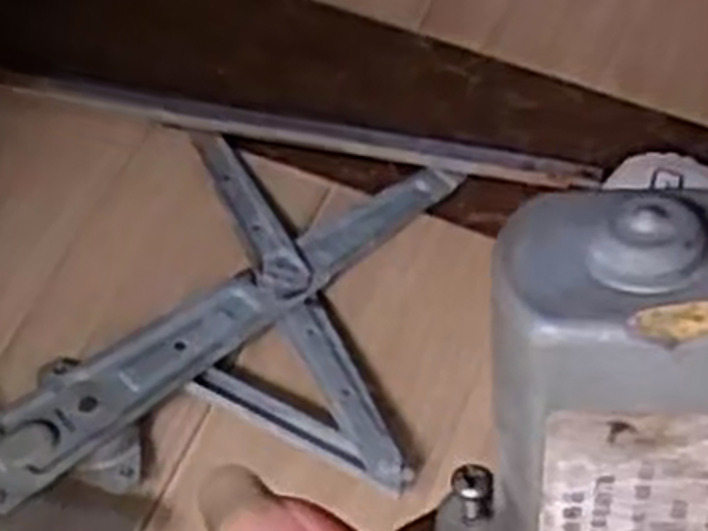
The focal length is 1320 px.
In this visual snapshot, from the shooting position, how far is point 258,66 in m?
0.974

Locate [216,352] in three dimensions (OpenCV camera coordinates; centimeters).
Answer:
(-8.6, 5.4, 82.1)

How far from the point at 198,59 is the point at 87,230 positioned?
175 millimetres

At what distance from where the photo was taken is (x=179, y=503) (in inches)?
31.49

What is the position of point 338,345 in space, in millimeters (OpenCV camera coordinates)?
(-10, 51, 830)

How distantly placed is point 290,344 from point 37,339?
0.168m

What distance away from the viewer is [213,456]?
795 millimetres

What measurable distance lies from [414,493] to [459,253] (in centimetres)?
18.3

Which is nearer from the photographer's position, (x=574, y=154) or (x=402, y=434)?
(x=402, y=434)

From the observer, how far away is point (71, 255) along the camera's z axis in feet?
2.910

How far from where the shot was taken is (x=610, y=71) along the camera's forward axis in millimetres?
961

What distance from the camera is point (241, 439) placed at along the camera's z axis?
0.794 m

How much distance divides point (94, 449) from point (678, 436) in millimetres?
648

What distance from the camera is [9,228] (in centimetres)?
89.6

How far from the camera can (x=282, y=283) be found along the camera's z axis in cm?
85.6

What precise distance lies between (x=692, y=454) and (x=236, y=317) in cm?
68.0

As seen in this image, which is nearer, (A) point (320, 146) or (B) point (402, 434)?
(B) point (402, 434)

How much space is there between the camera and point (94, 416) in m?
0.785

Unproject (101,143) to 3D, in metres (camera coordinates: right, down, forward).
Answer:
(-0.178, -0.086, 0.929)

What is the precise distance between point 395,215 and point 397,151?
5.5cm
